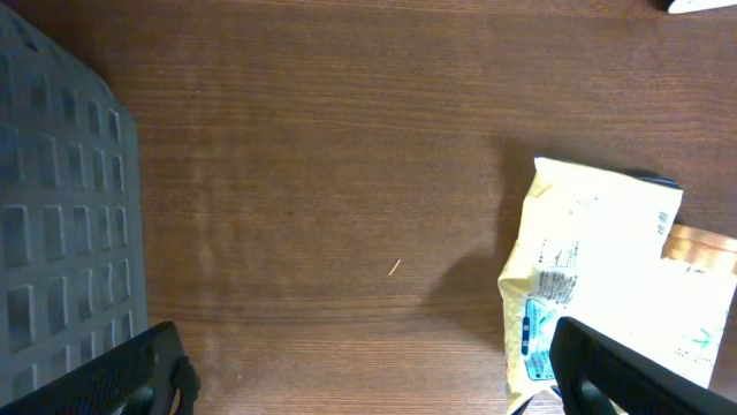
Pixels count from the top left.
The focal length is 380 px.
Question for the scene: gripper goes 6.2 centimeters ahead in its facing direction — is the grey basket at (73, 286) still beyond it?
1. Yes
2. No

1

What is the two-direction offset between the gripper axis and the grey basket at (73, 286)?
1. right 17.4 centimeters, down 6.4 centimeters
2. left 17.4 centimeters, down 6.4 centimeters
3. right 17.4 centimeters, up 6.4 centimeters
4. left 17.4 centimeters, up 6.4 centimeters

2

